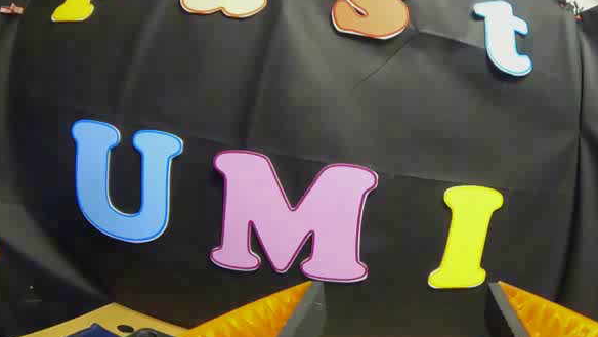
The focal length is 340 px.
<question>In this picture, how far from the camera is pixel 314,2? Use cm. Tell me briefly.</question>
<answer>Somewhere near 74.4 cm.</answer>
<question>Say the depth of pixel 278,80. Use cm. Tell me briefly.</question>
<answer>Looks like 72.2 cm.</answer>
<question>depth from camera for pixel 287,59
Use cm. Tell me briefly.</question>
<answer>Roughly 71.9 cm from the viewpoint.</answer>
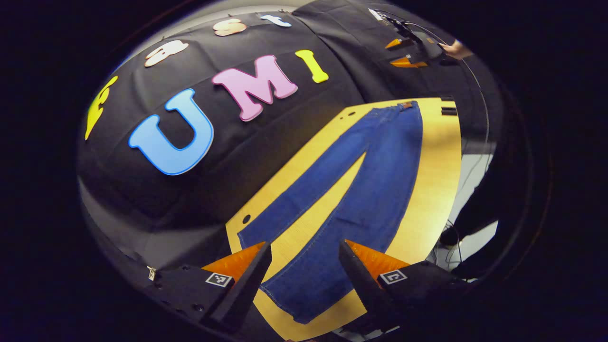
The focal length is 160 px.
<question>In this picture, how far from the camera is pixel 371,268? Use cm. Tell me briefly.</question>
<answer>Somewhere near 7.7 cm.</answer>
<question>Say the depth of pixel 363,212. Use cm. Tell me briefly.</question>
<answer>Looks like 33.6 cm.</answer>
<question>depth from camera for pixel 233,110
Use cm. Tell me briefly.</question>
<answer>Roughly 53.2 cm from the viewpoint.</answer>
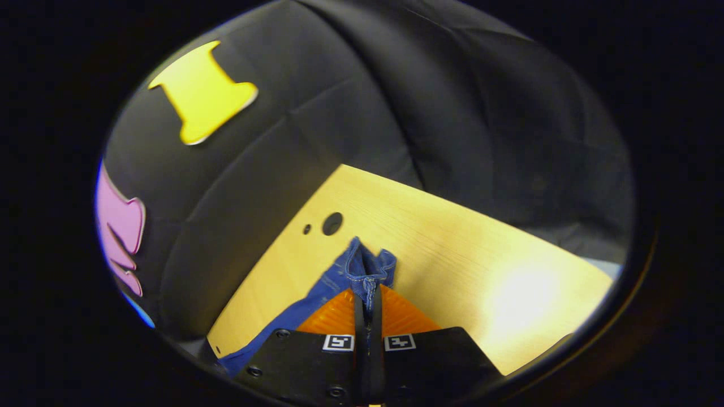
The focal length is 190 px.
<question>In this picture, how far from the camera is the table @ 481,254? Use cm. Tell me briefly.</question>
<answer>Somewhere near 18.0 cm.</answer>
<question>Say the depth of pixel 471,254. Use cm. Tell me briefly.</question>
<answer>Looks like 18.8 cm.</answer>
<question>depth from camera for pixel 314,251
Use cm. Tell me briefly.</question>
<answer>Roughly 32.4 cm from the viewpoint.</answer>
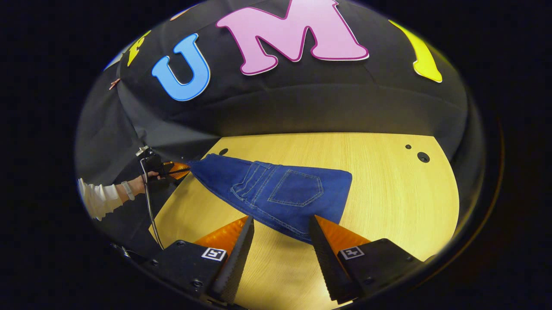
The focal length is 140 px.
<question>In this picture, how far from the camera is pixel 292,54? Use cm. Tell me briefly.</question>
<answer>Somewhere near 26.4 cm.</answer>
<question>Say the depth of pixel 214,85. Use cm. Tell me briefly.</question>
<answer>Looks like 41.1 cm.</answer>
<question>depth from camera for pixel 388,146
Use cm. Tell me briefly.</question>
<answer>Roughly 36.9 cm from the viewpoint.</answer>
